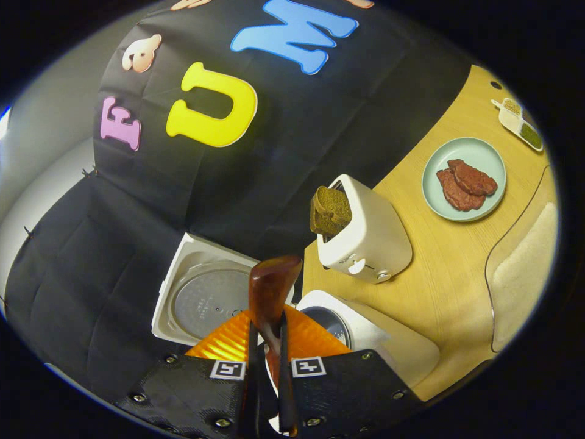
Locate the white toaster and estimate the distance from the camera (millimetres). [367, 238], 297 millimetres
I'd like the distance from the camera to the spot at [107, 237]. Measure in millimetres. About 659 millimetres
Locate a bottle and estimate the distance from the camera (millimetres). No bottle in this image
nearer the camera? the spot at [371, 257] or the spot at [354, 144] The spot at [371, 257]
